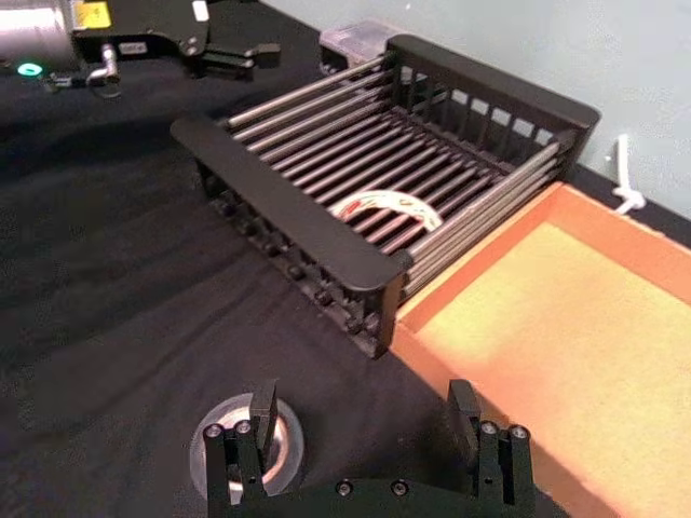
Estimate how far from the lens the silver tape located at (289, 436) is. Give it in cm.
22.9

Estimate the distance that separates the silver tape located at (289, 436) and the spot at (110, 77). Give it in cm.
29.9

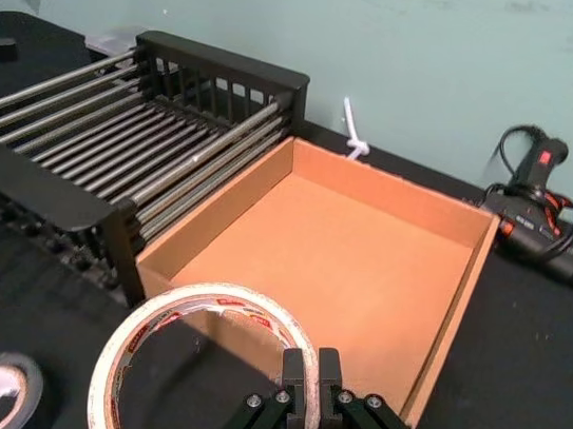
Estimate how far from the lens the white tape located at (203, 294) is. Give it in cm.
19.2

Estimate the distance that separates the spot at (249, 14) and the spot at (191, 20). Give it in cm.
10.4

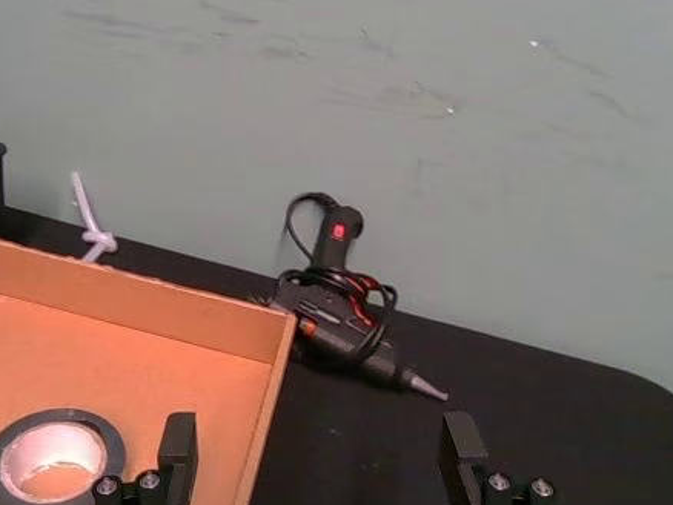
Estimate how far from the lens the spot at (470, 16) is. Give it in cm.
36.7

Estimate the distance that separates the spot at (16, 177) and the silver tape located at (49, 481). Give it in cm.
28.5

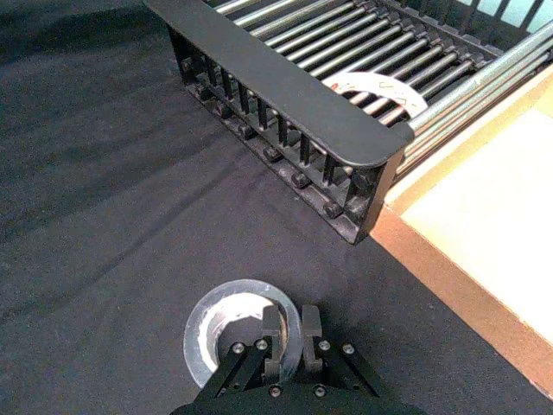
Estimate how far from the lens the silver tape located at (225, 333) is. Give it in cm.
18.6

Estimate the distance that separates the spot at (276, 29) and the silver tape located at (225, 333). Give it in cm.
28.5

